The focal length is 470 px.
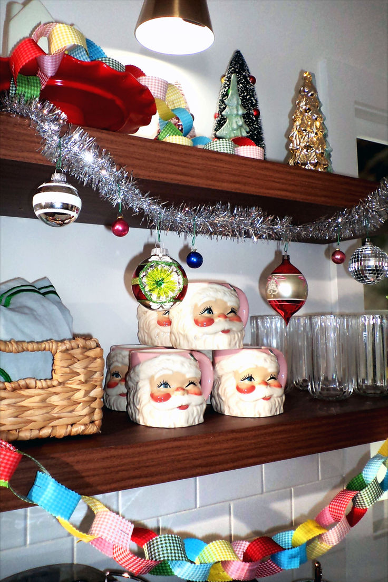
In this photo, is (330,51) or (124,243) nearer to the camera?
(124,243)

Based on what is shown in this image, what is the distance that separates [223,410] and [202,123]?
0.63 m

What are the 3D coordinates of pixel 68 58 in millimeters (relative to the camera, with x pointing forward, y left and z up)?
(594, 158, 293)

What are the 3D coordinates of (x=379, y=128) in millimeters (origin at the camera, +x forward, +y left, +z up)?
(1314, -516, 452)

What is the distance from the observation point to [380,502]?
1332 millimetres

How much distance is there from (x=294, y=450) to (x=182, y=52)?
0.79m

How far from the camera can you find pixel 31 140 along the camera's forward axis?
601mm

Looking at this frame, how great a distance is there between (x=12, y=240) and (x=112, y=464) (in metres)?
0.45

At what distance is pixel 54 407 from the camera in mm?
629

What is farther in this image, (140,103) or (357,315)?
(357,315)

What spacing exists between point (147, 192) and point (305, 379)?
53 centimetres

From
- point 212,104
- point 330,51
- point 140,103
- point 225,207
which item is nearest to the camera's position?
point 140,103

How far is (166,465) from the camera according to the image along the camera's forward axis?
65 centimetres

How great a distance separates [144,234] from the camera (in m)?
0.98

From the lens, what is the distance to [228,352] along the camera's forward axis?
83 cm

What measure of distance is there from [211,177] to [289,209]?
0.71 ft

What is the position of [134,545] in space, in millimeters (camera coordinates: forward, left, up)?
(940, 118, -507)

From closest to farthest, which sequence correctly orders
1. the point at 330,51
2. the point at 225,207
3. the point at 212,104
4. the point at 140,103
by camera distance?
the point at 140,103 → the point at 225,207 → the point at 212,104 → the point at 330,51

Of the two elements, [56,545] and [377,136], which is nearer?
[56,545]

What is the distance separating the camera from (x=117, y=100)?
662 mm

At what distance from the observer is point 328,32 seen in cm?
127

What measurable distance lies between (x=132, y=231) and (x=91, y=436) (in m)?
0.45

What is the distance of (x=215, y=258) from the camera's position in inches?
41.6
